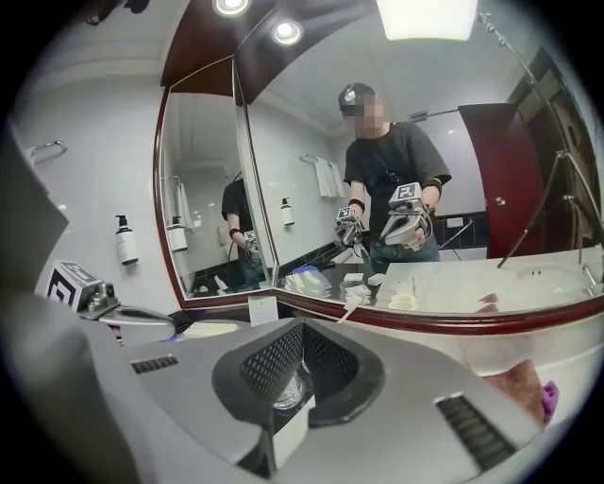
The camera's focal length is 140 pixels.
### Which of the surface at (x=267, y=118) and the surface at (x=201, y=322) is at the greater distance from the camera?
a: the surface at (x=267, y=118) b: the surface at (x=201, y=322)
a

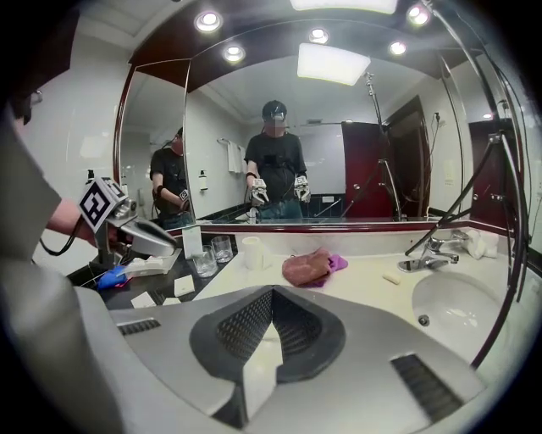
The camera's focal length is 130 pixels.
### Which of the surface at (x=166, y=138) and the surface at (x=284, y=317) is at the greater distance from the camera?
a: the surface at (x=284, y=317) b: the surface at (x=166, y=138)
b

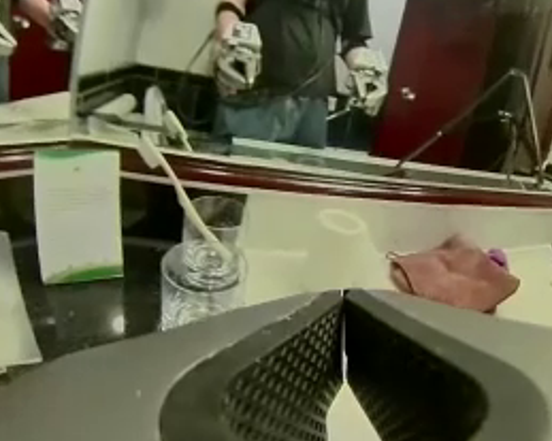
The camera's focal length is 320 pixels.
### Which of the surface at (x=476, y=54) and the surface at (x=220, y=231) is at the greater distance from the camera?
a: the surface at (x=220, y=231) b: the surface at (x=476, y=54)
b

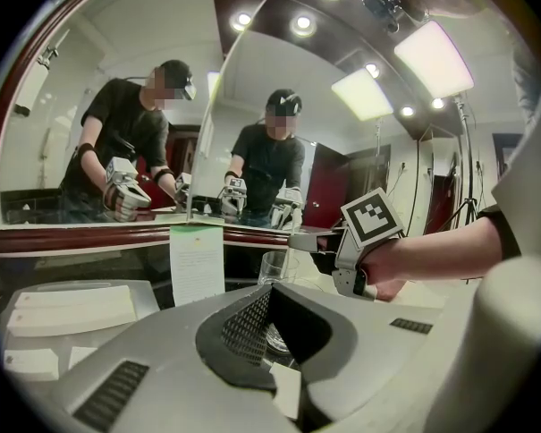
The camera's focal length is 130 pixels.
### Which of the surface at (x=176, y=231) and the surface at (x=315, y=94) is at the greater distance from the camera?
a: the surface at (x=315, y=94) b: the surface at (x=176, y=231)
a

